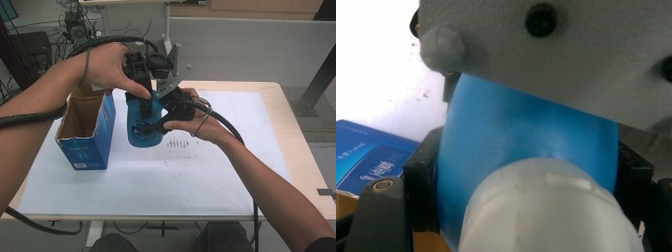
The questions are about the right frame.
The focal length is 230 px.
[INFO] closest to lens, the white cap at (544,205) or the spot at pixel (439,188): white cap at (544,205)
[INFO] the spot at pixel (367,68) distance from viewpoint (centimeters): 33.7
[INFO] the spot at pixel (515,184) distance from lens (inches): 2.2
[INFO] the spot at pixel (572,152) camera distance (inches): 2.7
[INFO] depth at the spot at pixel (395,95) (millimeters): 349
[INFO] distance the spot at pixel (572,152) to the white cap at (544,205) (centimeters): 2.4
